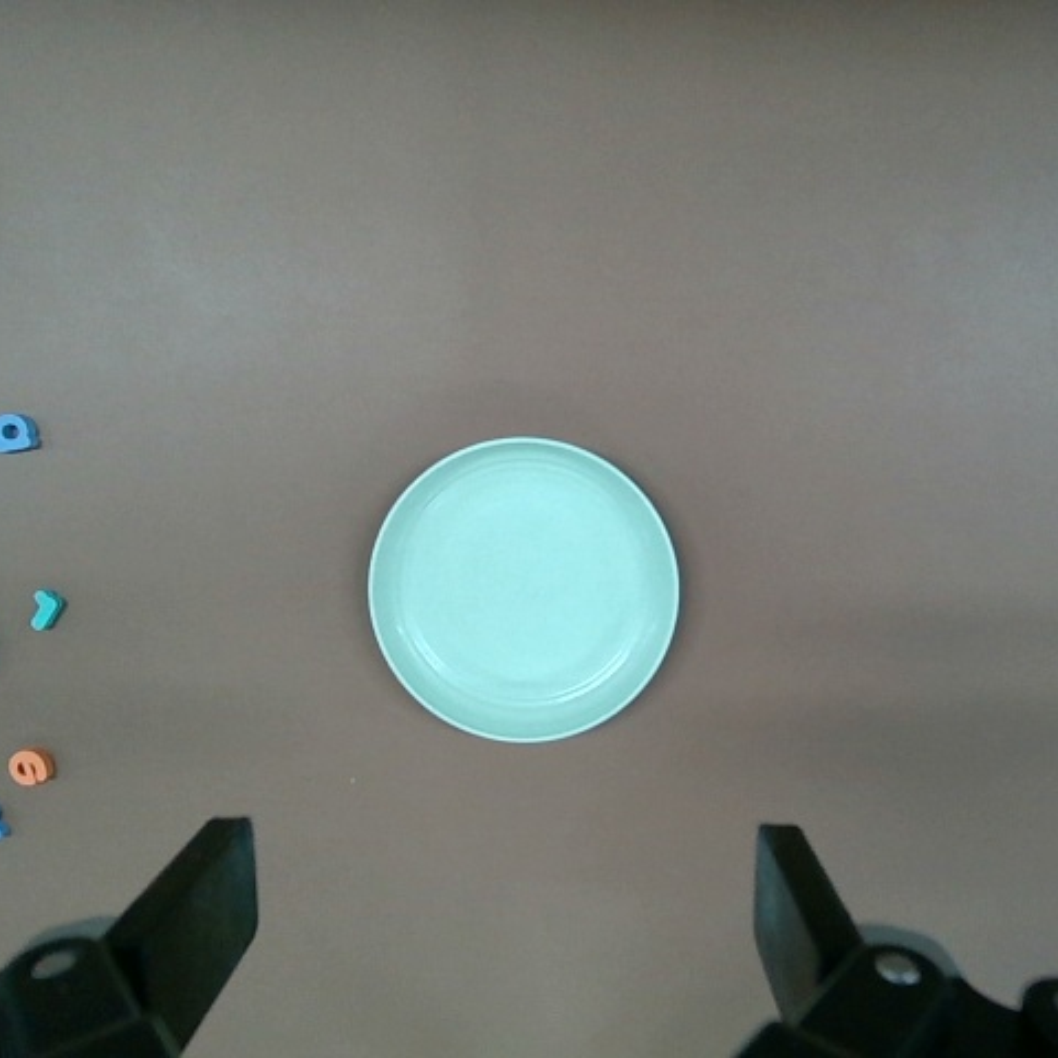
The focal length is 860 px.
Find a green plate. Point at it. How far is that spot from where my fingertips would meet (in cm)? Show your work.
Where the fingertips would meet: at (513, 843), depth ≈ 16.4 cm
Green plate: at (523, 571), depth ≈ 56.6 cm
Forward = object depth - fingertip depth = 56.6 - 16.4 = 40.2 cm
Right of the fingertips ≈ -2.0 cm
Down from the fingertips ≈ -3.4 cm
Total distance = sqrt(forward^2 + right^2 + down^2) = sqrt(40.2^2 + (-2.0)^2 + (-3.4)^2) = 40.4 cm
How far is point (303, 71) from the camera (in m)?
0.532
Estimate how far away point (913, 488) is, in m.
0.558
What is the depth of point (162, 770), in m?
0.597
